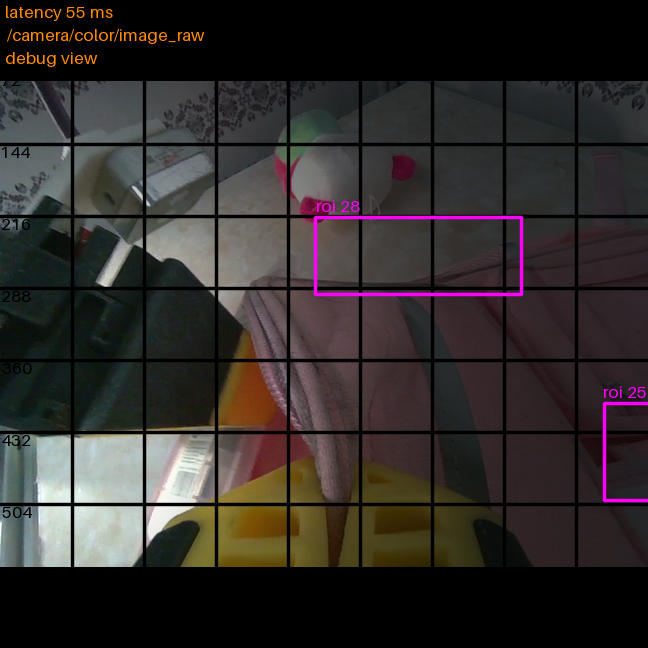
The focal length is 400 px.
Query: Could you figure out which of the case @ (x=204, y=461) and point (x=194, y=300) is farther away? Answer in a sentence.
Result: The more distant is the case @ (x=204, y=461).
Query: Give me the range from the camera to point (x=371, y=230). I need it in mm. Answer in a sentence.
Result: It's 468 millimetres away.
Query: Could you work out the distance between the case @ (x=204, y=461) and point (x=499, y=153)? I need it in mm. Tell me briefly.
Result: Best guess: 511 millimetres.
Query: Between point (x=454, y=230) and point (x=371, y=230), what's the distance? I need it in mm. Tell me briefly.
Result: approx 94 millimetres
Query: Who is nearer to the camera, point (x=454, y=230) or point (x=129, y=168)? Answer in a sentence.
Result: It's point (x=129, y=168).
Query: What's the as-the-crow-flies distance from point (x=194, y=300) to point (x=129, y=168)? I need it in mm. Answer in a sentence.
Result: The distance is about 66 millimetres.
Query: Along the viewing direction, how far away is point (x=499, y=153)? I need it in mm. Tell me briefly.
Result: Roughly 496 millimetres.
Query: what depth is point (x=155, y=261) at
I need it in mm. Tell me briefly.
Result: Roughly 135 millimetres from the viewpoint.
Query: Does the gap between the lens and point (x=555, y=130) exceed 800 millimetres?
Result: no
